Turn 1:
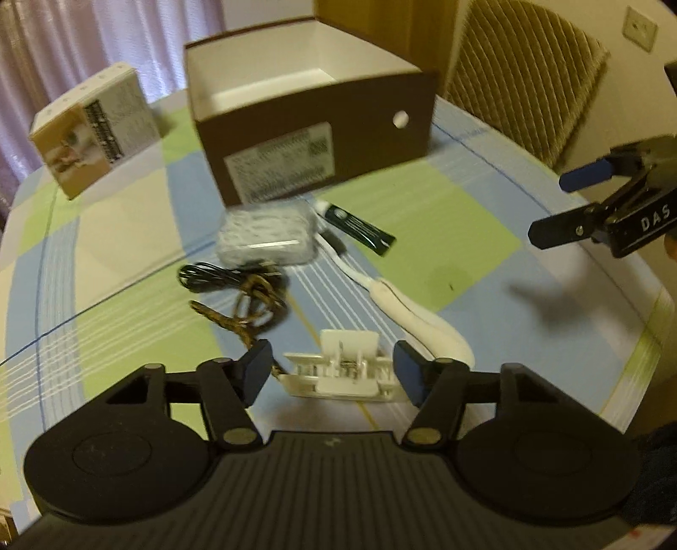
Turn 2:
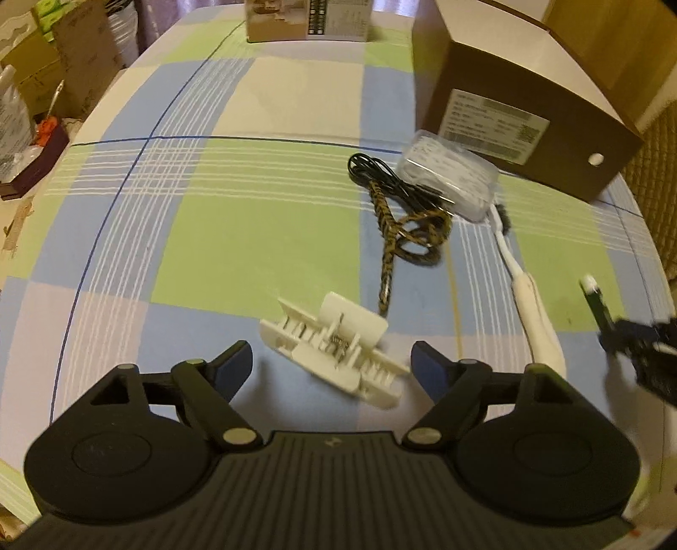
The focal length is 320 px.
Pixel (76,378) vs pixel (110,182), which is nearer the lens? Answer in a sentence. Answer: Of pixel (110,182) and pixel (76,378), the one nearer the lens is pixel (76,378).
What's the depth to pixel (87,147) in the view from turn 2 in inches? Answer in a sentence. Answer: From where the picture was taken, pixel (87,147) in the view from turn 2 is about 10.4 in away.
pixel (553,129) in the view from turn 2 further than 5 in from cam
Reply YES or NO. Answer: YES.
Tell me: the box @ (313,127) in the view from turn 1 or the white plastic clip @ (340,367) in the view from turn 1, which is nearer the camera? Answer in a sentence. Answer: From the camera's viewpoint, the closer of the box @ (313,127) in the view from turn 1 and the white plastic clip @ (340,367) in the view from turn 1 is the white plastic clip.
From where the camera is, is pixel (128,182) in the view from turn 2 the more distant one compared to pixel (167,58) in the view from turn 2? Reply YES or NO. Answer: NO.
